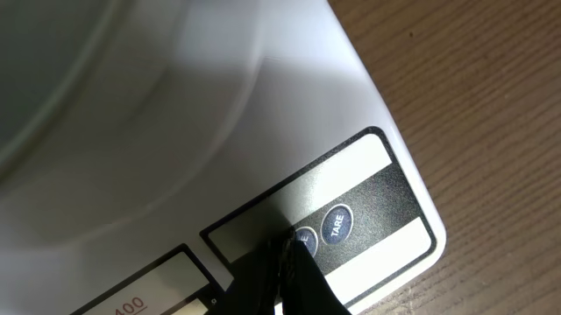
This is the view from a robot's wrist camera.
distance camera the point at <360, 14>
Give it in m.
I'd estimate 0.108 m.
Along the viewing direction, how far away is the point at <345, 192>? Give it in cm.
Close to 9.5 cm.
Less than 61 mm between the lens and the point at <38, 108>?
No.
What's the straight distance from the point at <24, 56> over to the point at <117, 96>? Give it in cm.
It's about 3.0 cm.
